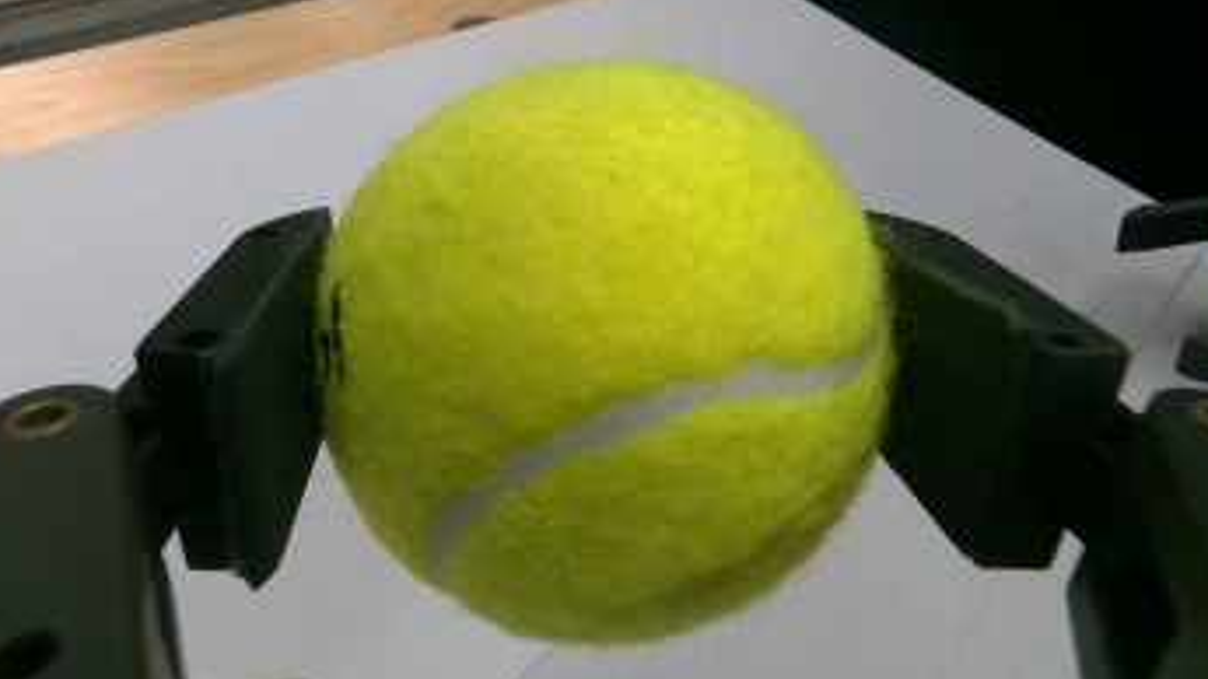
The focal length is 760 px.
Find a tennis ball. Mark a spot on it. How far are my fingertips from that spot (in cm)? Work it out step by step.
Where the fingertips would meet: at (572, 296), depth ≈ 10.8 cm
Tennis ball: at (604, 313), depth ≈ 5.8 cm
Ahead = object depth − fingertip depth = 5.8 − 10.8 = -5.0 cm
Right of the fingertips ≈ 0.0 cm
Down from the fingertips ≈ 0.3 cm
Total distance = √(ahead² + right² + down²) = √((-5.0)² + 0.0² + 0.3²) = 5.0 cm
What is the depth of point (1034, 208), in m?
0.464
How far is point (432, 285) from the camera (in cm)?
6.2
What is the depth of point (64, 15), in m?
1.566
